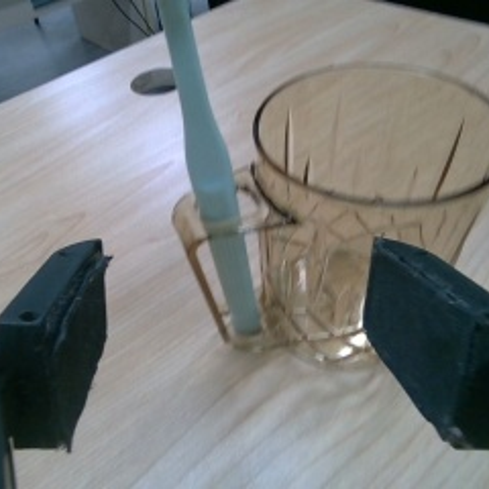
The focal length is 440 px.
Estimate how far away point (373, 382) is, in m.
0.186
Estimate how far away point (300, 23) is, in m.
0.432
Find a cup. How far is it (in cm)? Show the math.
Location: (386, 139)
Endpoints: (225, 338), (447, 78)
Size in the image = sqrt((447 - 225)^2 + (338 - 78)^2) = 342 px
Physical size: about 13.3 cm
Distance = focal length * physical size / size in the image = 440 * 13.3 / 342 = 17.1 cm
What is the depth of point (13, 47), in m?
1.977
